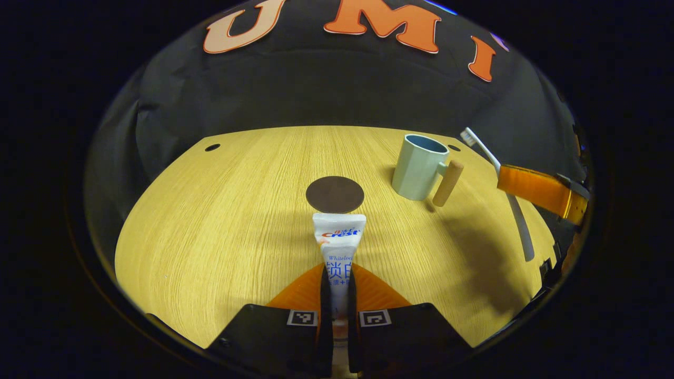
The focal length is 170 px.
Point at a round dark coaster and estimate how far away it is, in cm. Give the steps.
Position in the image: (334, 193)
Edges: (306, 194), (364, 194)
Apparent size = 364 − 306 = 58 px
Real size ≈ 8.9 cm
Depth = focal length × real size ÷ apparent size = 170 × 8.9 ÷ 58 = 26.1 cm
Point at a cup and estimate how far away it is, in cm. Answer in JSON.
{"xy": [418, 167], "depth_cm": 22.2}
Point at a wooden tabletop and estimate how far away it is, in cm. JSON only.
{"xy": [220, 221], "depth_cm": 19.5}
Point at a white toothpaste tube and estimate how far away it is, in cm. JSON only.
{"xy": [338, 237], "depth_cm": 14.5}
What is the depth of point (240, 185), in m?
0.260
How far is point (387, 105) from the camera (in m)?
0.490
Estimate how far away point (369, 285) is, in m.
0.104
